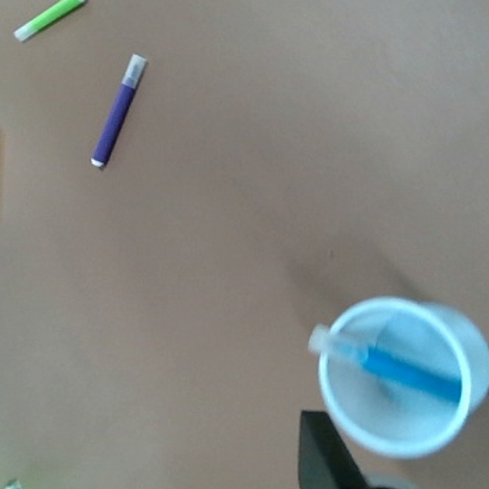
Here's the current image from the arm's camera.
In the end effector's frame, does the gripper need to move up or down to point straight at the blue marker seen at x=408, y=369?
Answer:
down
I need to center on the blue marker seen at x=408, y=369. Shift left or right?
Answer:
right
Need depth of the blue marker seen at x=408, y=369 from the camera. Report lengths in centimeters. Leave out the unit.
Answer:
35.3
